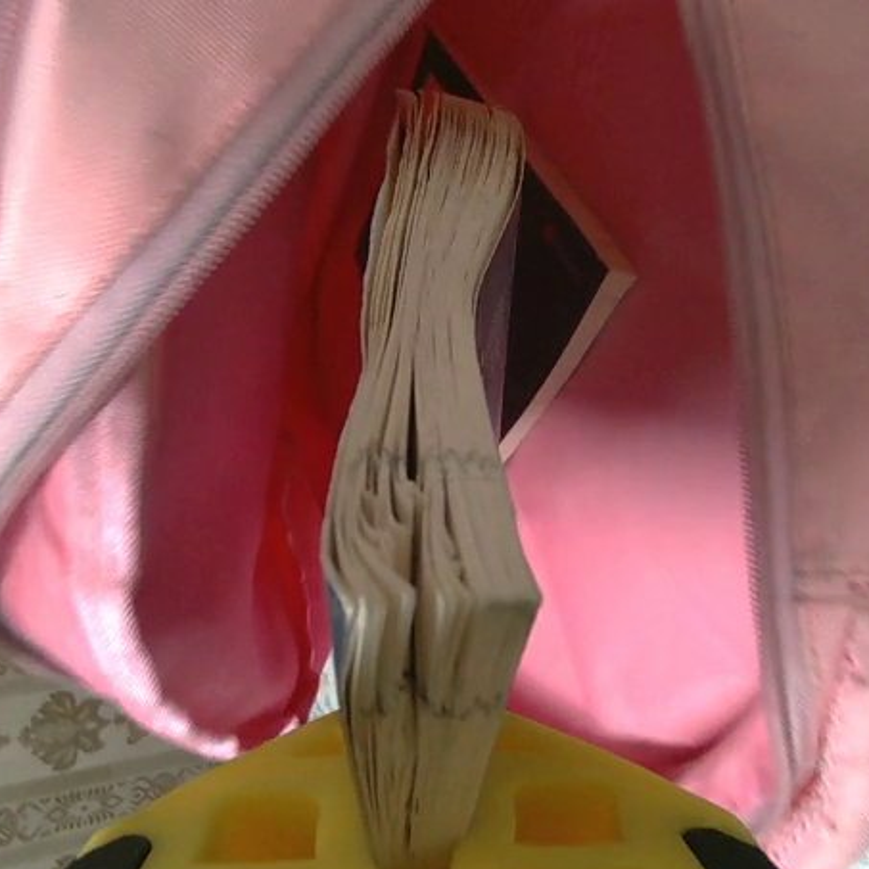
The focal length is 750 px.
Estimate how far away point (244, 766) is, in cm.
7.5
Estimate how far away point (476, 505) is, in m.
0.062
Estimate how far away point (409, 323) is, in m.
0.073
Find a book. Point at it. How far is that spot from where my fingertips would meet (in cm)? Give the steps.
Where the fingertips would meet: pixel (414, 745), depth ≈ 9.3 cm
Book: pixel (430, 584), depth ≈ 5.6 cm
Ahead = object depth − fingertip depth = 5.6 − 9.3 = -3.7 cm
Right of the fingertips ≈ 0.1 cm
Down from the fingertips ≈ -2.6 cm
Total distance = √(ahead² + right² + down²) = √((-3.7)² + 0.1² + (-2.6)²) = 4.5 cm
